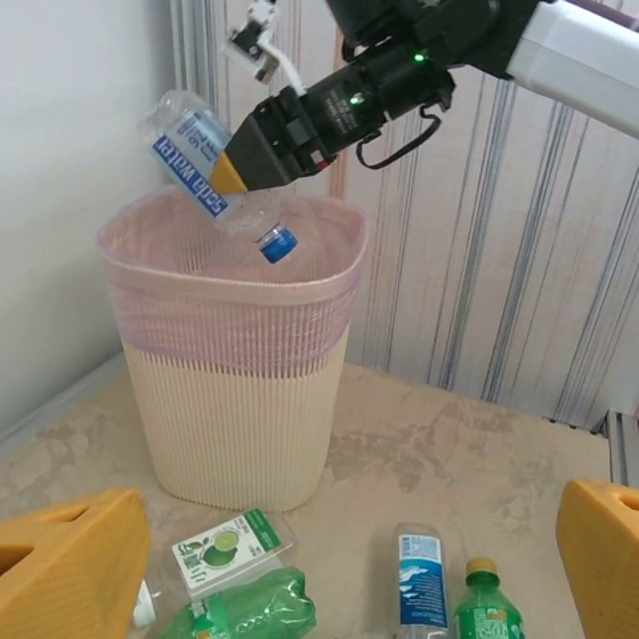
(1) Hey, is the small blue-labelled bottle at column 418, row 586 off to the right of your fingertips?
Solution: Yes
(2) In the picture, would the green bottle at column 249, row 606 be moved right or left to get to the small blue-labelled bottle at column 418, row 586?
Solution: Right
(3) Does a forward translation of 170 millimetres carry the gripper's fingertips past the point level with the green bottle at column 249, row 606?
Solution: No
